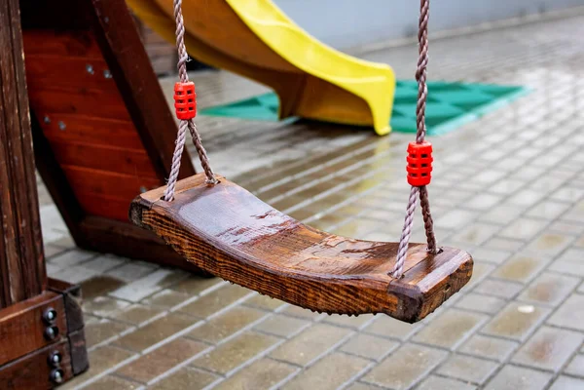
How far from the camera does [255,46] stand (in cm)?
545

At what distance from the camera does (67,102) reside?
3641 mm

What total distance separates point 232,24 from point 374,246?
3270 millimetres

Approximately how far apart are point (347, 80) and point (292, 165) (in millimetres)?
1057

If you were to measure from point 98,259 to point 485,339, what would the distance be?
2086 millimetres

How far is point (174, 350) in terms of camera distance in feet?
9.82

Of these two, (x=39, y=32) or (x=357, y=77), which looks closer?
(x=39, y=32)

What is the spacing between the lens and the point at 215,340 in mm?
3059

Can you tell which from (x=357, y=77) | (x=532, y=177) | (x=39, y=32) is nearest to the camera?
(x=39, y=32)

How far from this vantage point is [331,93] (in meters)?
6.99

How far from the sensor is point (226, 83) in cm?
961

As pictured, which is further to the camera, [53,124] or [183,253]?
[53,124]

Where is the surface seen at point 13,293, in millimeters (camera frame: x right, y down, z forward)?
(-967, 342, 2594)

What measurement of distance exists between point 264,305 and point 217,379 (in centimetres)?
65

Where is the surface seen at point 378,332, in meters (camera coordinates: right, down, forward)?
(0.35, 0.56, 3.07)

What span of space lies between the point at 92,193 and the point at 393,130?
3.45 metres

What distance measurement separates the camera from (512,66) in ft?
33.1

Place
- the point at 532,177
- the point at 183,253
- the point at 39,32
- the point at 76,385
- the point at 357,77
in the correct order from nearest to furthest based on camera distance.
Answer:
the point at 183,253, the point at 76,385, the point at 39,32, the point at 532,177, the point at 357,77

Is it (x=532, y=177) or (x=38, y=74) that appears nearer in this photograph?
(x=38, y=74)

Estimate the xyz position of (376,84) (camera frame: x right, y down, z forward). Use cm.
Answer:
(73, -96, 649)

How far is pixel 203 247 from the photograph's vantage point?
1856 millimetres

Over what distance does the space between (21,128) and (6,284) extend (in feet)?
1.76

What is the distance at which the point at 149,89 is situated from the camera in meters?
3.30
